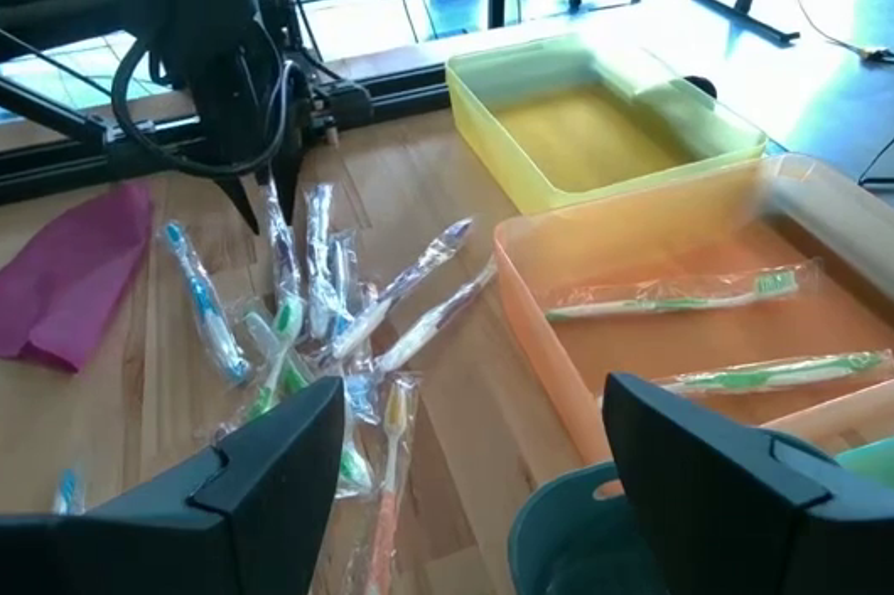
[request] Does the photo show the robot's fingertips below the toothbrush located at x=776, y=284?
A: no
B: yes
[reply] B: yes
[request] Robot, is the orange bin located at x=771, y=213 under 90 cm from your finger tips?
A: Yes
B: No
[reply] A: Yes
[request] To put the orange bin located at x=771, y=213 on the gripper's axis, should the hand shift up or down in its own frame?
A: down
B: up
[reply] A: down
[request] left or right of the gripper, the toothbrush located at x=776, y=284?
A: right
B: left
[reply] A: right
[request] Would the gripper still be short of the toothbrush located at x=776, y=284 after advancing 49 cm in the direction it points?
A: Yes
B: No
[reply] B: No
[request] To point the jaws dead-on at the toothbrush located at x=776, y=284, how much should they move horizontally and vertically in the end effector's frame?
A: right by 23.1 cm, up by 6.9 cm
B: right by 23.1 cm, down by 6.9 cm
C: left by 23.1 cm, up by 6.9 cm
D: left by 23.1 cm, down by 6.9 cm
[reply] B: right by 23.1 cm, down by 6.9 cm
